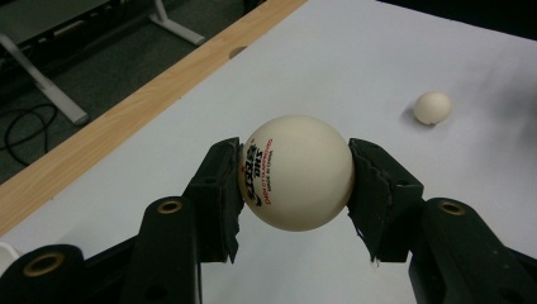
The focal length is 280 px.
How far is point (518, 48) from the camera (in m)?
0.41
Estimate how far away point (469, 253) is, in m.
0.05
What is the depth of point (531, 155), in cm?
30.9
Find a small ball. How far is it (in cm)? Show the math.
Position in the image: (433, 103)
Opposite edges: (433, 91), (433, 124)
Size in pixels = 124 - 91 = 33 px
Physical size ≈ 3.9 cm
Distance from the camera = focal length × physical size / size in pixels = 280 × 3.9 / 33 = 33.1 cm
